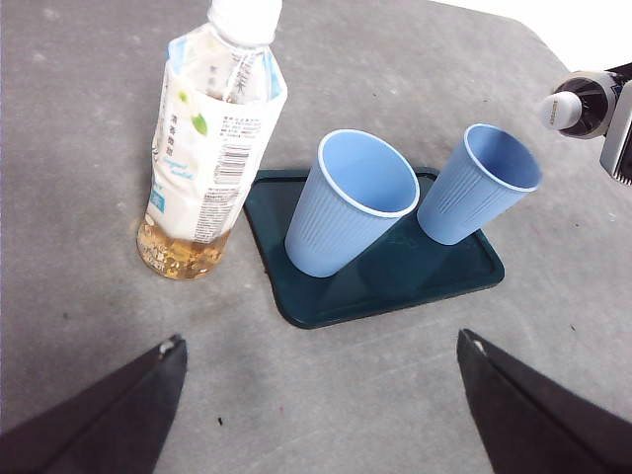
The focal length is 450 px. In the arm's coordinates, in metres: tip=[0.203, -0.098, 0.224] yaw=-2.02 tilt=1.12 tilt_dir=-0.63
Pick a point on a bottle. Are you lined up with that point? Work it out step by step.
Bottle: pixel (224, 91)
Going straight down, the gripper lands: below the picture
Offset right in the picture ≈ -0.044 m
Offset up in the picture ≈ 0.147 m
Picture right, in the arm's axes = (cos(yaw), sin(yaw)) = (cos(-2.02), sin(-2.02)) = (-0.434, -0.901)
Picture up, in the arm's axes = (-sin(yaw), cos(yaw)) = (0.901, -0.434)
Move = offset right * picture right + offset up * picture up = -0.044 * (-0.434, -0.901) + 0.147 * (0.901, -0.434) = (0.152, -0.024) m
New position = tip + move = (0.203, -0.098) + (0.152, -0.024) = (0.355, -0.122) m
Length of the move = sqrt(0.152^2 + (-0.024)^2) = 0.154 m
Lined up (within 0.02 m)? 0.154 >= 0.02, so no
